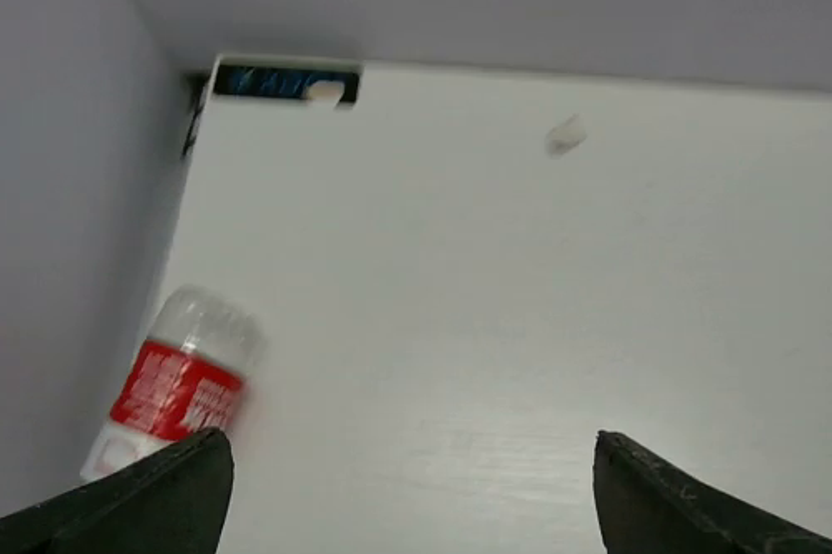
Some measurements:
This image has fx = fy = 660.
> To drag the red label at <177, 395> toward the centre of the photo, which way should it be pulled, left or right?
right
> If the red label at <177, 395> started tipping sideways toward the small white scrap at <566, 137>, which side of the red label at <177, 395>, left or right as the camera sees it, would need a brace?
right
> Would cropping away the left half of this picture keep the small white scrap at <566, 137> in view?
yes
